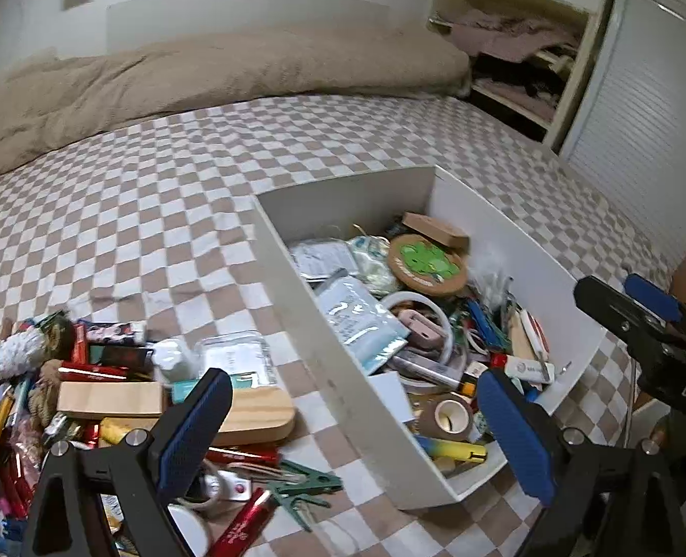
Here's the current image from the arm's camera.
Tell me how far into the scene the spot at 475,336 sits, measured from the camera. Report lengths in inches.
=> 11.4 inches from the camera.
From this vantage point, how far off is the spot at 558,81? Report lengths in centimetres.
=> Its depth is about 85.3 centimetres.
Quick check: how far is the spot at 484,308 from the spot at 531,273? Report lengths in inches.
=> I get 2.8 inches.
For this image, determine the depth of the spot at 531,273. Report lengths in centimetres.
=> 31.7 centimetres from the camera.
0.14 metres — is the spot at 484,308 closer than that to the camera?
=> nope
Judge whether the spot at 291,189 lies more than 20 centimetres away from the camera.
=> yep
